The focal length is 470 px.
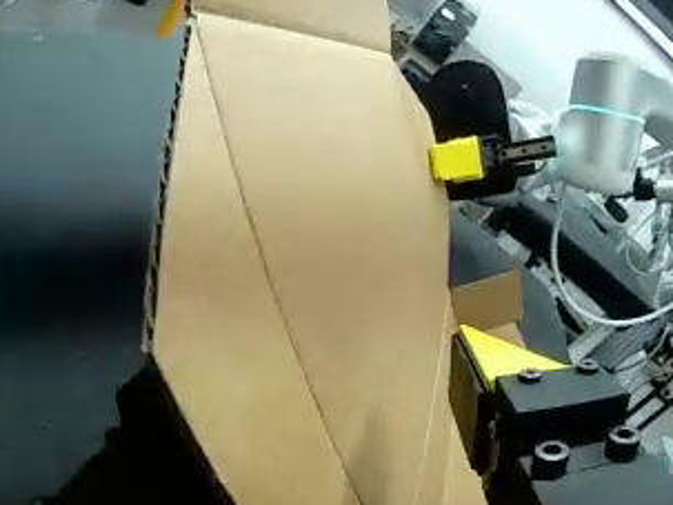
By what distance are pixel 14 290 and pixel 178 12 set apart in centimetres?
97.1

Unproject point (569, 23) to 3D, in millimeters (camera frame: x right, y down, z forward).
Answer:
(2419, -2293, 3992)

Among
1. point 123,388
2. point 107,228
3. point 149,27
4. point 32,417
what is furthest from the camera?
point 149,27

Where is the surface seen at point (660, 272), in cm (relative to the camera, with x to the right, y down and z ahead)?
(141.0, 15.6, 171.9)

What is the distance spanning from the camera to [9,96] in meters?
0.270

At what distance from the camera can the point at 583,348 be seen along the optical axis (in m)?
1.474

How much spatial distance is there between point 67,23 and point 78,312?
2.488 m

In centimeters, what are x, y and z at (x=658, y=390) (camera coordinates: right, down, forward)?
(148.7, 74.3, 179.6)

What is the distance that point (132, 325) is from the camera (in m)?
0.227

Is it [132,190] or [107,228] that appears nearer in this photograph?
[107,228]

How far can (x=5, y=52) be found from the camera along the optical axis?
295 millimetres

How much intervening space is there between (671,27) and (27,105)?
524.7cm

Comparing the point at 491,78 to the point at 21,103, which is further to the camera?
the point at 491,78

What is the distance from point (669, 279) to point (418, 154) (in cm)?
205.2

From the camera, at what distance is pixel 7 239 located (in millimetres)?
205

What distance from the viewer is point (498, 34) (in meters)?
4.214

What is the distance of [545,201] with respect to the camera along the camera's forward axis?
1476mm

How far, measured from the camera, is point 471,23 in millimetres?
3899

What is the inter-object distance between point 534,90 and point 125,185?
483.8cm

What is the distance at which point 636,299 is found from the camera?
128.4 cm

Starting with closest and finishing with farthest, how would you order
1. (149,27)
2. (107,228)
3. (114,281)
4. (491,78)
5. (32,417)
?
(32,417)
(114,281)
(107,228)
(491,78)
(149,27)

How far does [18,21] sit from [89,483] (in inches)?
93.27
